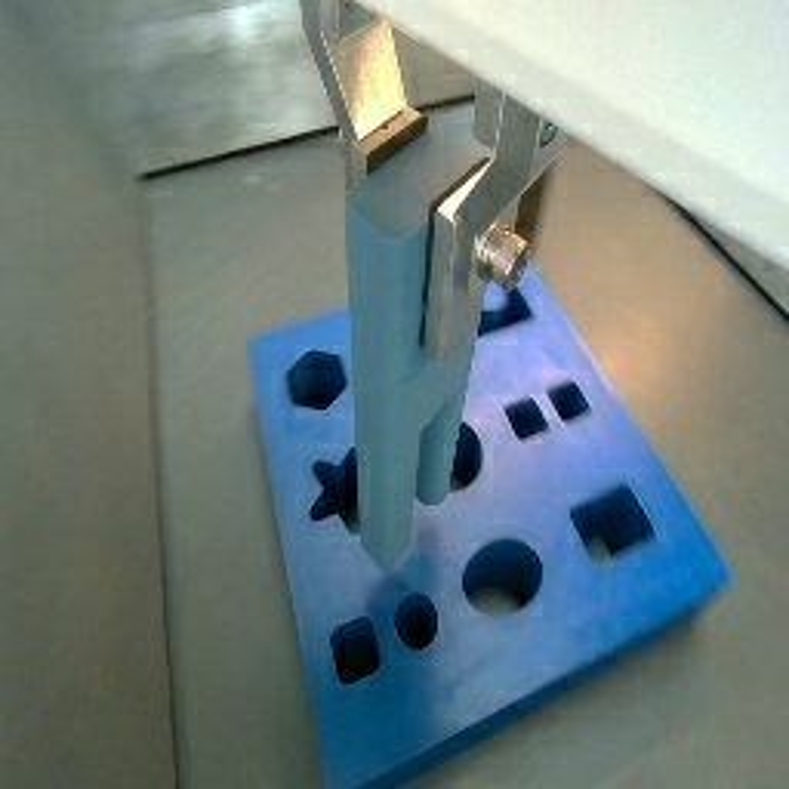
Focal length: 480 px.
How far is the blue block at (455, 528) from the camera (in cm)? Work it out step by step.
Actual size: about 23.1 cm
Opposite edges: (287, 565), (672, 481)
Size in pixels = sqrt((672 - 287)^2 + (565 - 481)^2) = 394 px
Distance from the camera = focal length * actual size / size in pixels = 480 * 23.1 / 394 = 28.1 cm
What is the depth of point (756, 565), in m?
0.316
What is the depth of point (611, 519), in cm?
30.9
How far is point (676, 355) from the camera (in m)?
0.406
